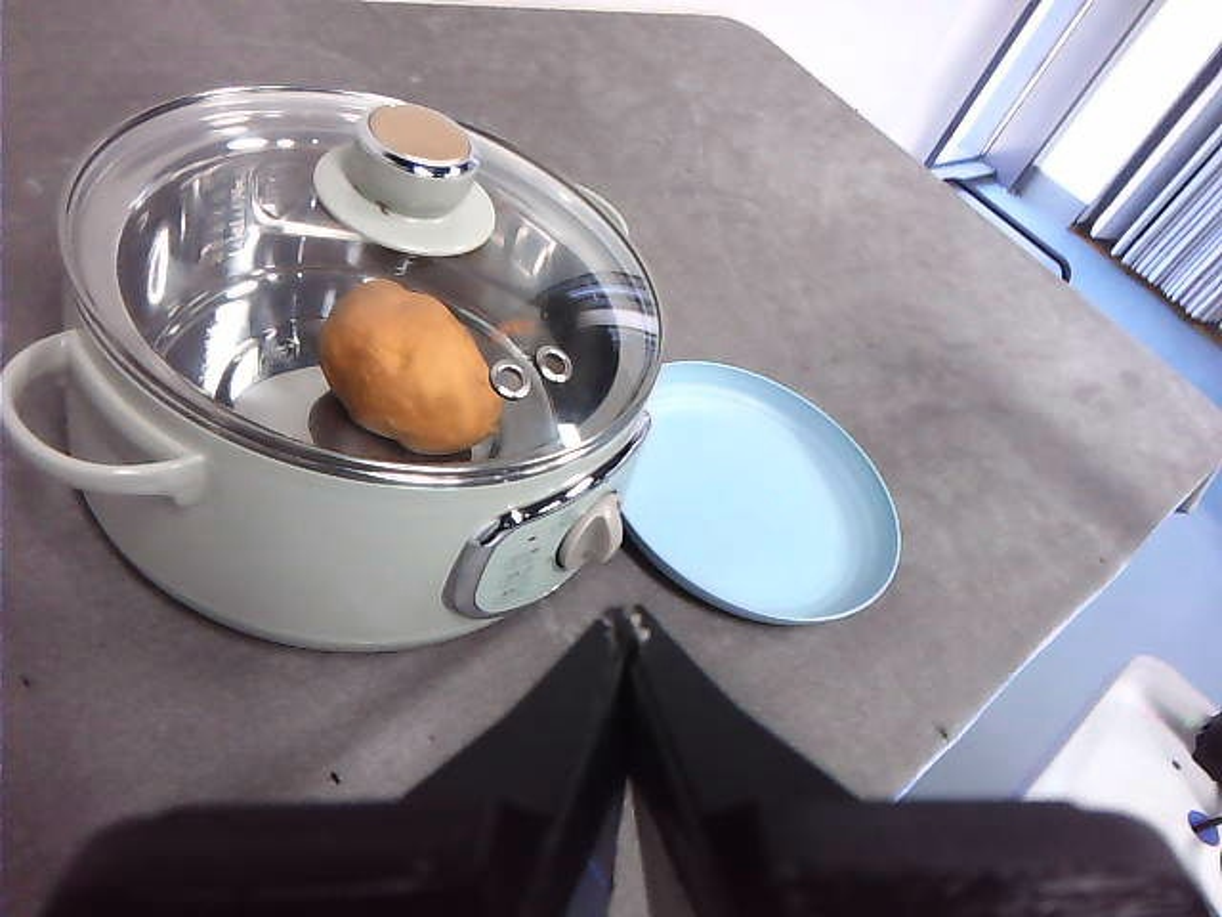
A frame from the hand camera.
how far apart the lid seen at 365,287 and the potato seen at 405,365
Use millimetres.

57 millimetres.

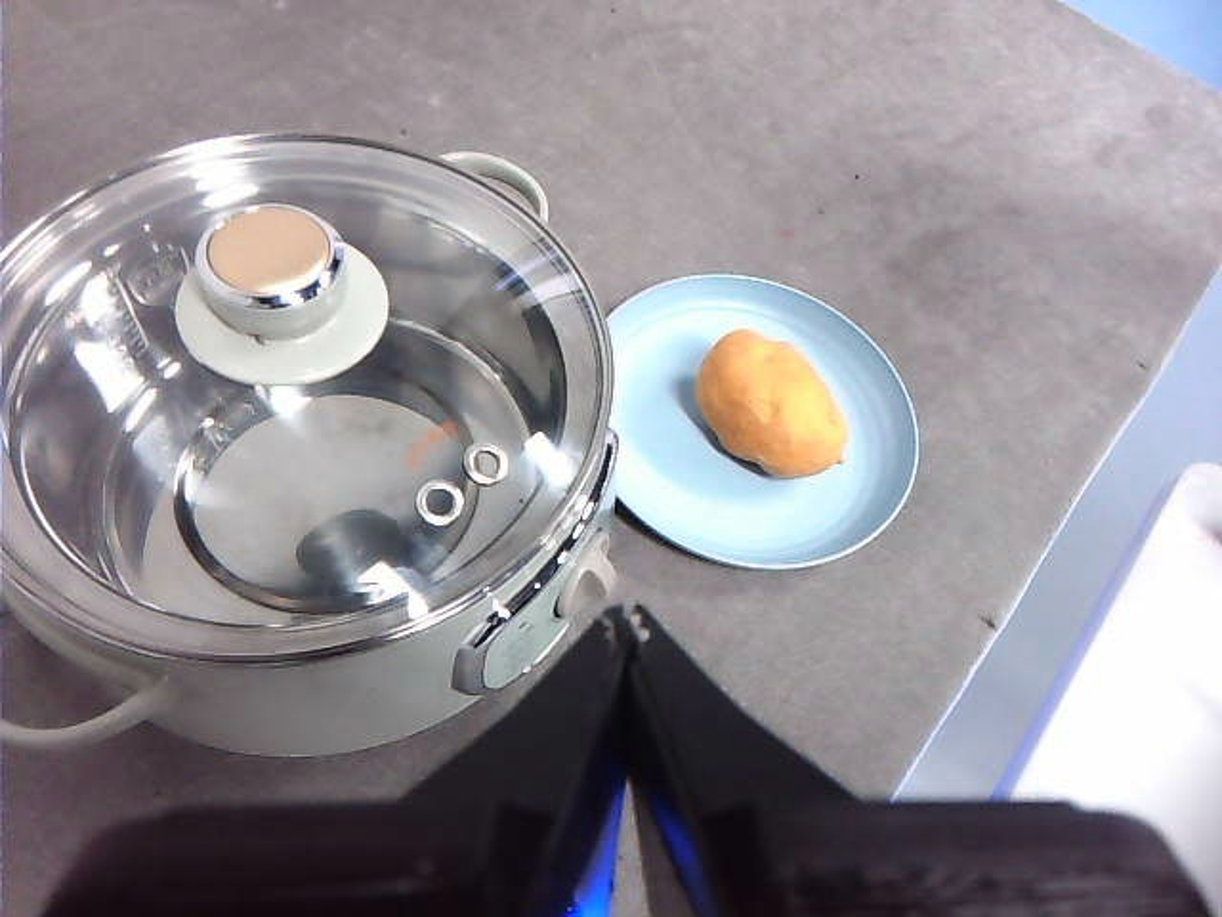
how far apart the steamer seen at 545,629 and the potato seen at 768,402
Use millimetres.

183 millimetres.

